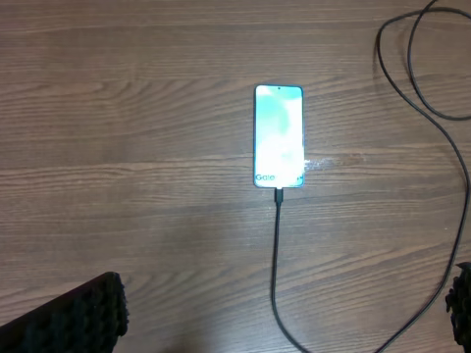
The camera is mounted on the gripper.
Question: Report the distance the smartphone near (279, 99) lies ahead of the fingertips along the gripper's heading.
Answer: 42.2 cm

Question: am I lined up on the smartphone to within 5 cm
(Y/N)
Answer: Y

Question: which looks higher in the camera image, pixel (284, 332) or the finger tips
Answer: the finger tips

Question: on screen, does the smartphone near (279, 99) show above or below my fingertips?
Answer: above

